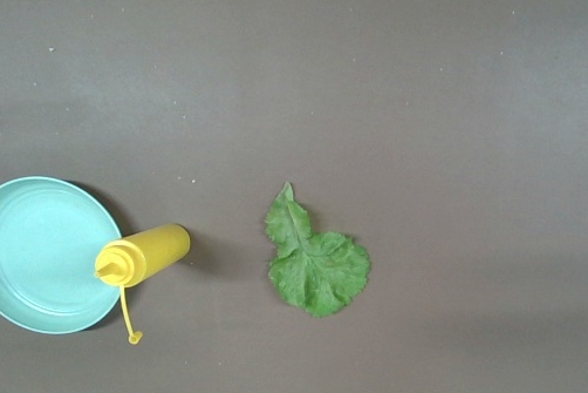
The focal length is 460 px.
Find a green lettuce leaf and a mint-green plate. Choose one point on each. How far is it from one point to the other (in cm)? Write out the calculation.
Green lettuce leaf: at (314, 264), depth ≈ 56.7 cm
Mint-green plate: at (31, 253), depth ≈ 57.3 cm
Difference in the image plane ≈ 36.3 cm
Depth difference = 57.3 − 56.7 = 0.6 cm
Straight-line distance = √(difference in the image plane² + depth difference²) = √(36.3² + 0.6²) = 36.3 cm
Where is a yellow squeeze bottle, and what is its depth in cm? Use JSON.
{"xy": [147, 253], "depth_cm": 44.5}
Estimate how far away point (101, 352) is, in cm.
60.4
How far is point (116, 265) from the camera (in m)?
0.42
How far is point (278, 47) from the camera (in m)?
0.53
